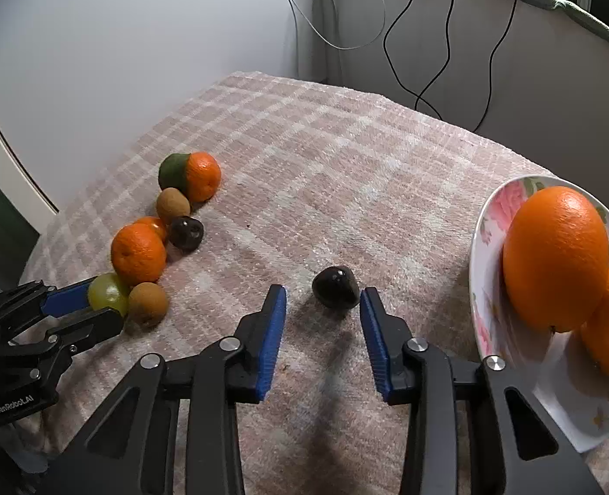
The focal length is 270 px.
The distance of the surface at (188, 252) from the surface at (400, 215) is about 0.145 m.
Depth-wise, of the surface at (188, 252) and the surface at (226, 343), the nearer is the surface at (226, 343).
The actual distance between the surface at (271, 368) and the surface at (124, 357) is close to 0.119 m.
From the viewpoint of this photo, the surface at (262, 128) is 0.241 m away.
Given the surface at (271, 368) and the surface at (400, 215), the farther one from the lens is the surface at (400, 215).
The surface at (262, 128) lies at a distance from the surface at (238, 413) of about 0.236 m.
